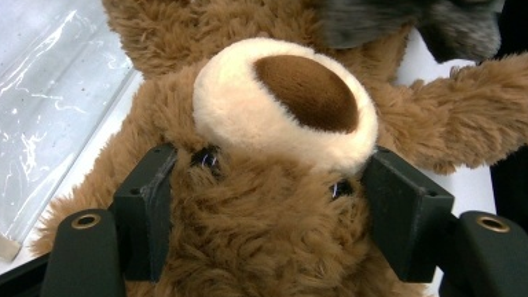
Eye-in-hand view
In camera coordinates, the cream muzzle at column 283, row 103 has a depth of 8.3 centimeters.
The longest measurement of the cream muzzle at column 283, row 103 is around 5.6 centimeters.
